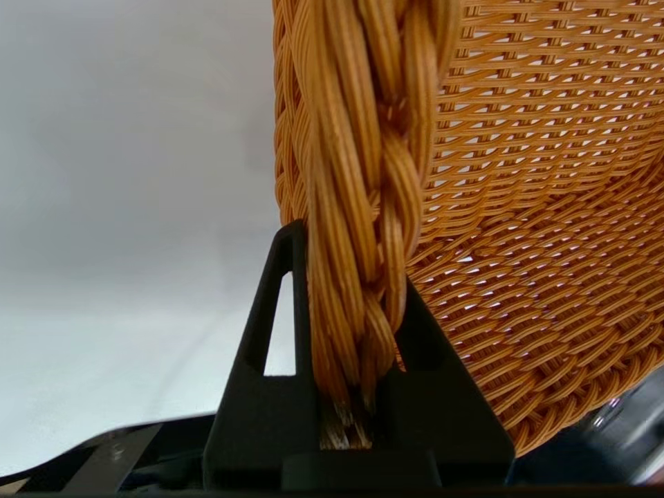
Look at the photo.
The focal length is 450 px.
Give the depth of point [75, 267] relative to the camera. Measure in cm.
Roughly 20.7 centimeters

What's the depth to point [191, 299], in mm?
Roughly 258 millimeters

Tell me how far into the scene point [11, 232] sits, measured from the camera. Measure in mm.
Roughly 183 millimeters

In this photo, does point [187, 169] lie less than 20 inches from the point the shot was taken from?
Yes

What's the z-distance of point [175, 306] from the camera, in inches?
Roughly 10.0 inches

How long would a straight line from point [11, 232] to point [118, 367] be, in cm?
Roughly 10.2 centimeters

